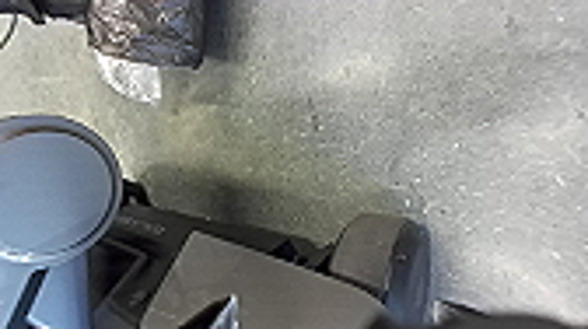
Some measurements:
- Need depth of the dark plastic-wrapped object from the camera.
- The camera is separated from the dark plastic-wrapped object by 39.0 centimetres.
